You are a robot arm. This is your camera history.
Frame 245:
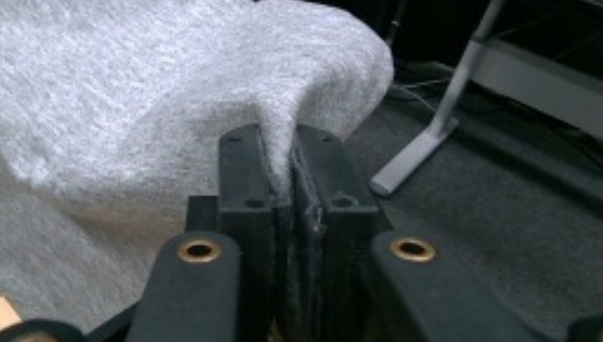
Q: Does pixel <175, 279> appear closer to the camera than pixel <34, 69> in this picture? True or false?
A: true
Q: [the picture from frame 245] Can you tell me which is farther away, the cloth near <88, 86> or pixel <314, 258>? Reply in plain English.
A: In terms of distance to the camera, between the cloth near <88, 86> and pixel <314, 258> the larger belongs to the cloth near <88, 86>.
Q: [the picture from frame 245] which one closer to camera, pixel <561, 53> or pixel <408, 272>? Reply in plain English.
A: Of pixel <408, 272> and pixel <561, 53>, the one nearer the lens is pixel <408, 272>.
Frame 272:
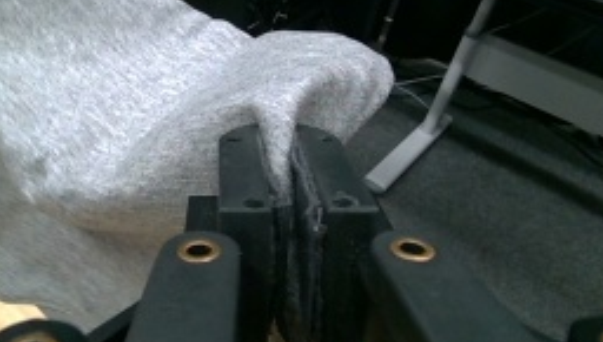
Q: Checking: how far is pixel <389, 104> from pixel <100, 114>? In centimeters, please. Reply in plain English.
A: Measured point to point, pixel <389, 104> and pixel <100, 114> are 169 cm apart.
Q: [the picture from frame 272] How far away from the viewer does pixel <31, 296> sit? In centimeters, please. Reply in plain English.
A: The estimated depth of pixel <31, 296> from the camera is 18 cm.
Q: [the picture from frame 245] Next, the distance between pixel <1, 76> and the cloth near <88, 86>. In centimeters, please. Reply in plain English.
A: The vector from pixel <1, 76> to the cloth near <88, 86> has a length of 3 cm.
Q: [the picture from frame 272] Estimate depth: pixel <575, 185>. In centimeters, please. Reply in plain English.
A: The distance between the lens and pixel <575, 185> is 169 cm.
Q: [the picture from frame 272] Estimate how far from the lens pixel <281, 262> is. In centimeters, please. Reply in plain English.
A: Relative to the camera, pixel <281, 262> sits at a depth of 9 cm.
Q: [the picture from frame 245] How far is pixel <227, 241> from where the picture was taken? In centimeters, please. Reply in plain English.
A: Along the camera's viewing axis, pixel <227, 241> is 7 cm out.
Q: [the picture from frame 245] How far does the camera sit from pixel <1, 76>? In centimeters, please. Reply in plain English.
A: The distance from the camera to pixel <1, 76> is 17 cm.
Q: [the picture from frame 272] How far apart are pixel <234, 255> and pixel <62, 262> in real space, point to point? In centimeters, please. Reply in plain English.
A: A straight line from pixel <234, 255> to pixel <62, 262> would be 14 cm long.
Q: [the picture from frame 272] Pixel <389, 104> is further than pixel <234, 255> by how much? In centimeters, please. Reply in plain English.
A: Compared with pixel <234, 255>, pixel <389, 104> is farther from the lens by 174 cm.
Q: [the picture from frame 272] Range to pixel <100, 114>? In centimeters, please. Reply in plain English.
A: In camera coordinates, pixel <100, 114> has a depth of 17 cm.
